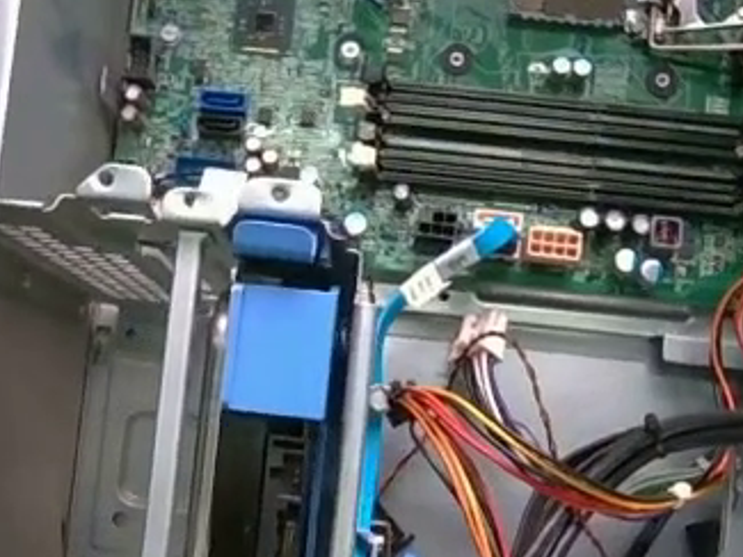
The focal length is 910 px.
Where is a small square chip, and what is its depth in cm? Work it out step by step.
Position in the image: (264, 14)
Endpoints: (234, 22), (293, 22)
Span in pixels = 293 − 234 = 59 px
Actual span ≈ 2.2 cm
Distance from the camera = focal length × actual span / span in pixels = 910 × 2.2 / 59 = 33.9 cm
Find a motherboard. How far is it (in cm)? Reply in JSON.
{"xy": [396, 21], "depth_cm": 33.5}
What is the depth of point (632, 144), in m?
0.325
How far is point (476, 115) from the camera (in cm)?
32.8
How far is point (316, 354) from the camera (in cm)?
18.8
